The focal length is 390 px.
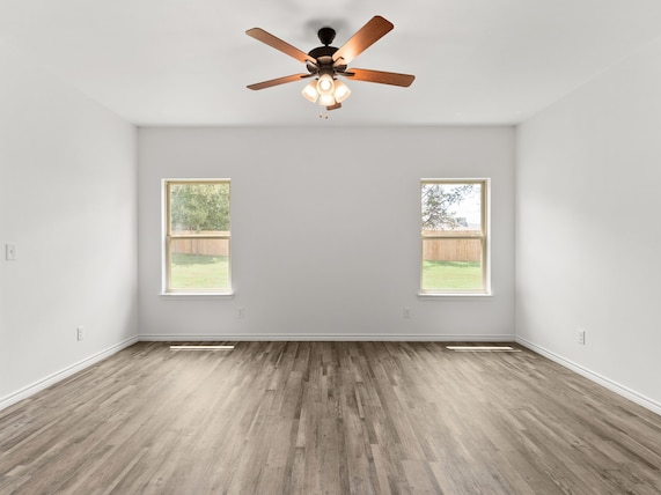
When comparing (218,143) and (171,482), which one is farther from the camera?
(218,143)

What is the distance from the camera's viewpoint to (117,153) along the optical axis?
15.0ft

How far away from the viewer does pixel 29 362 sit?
3.19m

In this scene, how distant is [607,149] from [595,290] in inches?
50.6

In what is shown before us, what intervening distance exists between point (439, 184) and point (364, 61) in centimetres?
236

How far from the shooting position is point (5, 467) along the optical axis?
2094mm

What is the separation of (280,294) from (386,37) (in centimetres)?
324

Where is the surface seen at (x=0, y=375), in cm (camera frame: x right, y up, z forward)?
(-250, -97, 290)

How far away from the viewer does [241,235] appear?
506 cm

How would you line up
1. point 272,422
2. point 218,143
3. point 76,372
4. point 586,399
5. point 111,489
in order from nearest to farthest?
point 111,489
point 272,422
point 586,399
point 76,372
point 218,143

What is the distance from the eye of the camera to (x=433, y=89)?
386 centimetres

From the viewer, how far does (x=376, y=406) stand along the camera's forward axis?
2952 mm

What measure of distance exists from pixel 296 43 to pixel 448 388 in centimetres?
310

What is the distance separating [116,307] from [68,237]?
1140 mm

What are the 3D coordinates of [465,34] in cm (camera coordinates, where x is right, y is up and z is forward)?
(99, 157, 287)

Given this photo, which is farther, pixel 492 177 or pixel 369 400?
pixel 492 177

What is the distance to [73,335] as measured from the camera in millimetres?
3760

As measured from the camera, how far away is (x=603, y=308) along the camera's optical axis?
11.7 ft

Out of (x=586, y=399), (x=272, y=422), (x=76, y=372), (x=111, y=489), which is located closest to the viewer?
(x=111, y=489)

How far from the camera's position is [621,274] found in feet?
11.0

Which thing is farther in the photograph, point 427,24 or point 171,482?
point 427,24

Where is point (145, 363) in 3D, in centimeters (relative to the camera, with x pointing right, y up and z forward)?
(-195, -123, 406)

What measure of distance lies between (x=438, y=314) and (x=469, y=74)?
9.47ft
